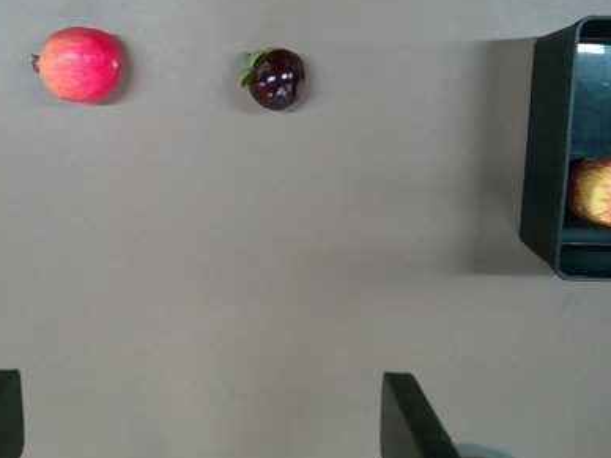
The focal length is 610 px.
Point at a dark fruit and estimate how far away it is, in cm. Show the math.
Location: (277, 77)
Edge pixels: (274, 49), (274, 109)
Apparent size = 109 − 49 = 60 px
Real size ≈ 5.9 cm
Depth = focal length × real size ÷ apparent size = 610 × 5.9 ÷ 60 = 60.0 cm
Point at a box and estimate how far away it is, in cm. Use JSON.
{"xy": [545, 151], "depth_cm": 60.1}
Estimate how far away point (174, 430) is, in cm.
70.9
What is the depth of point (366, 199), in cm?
66.4
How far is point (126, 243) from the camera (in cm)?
67.9
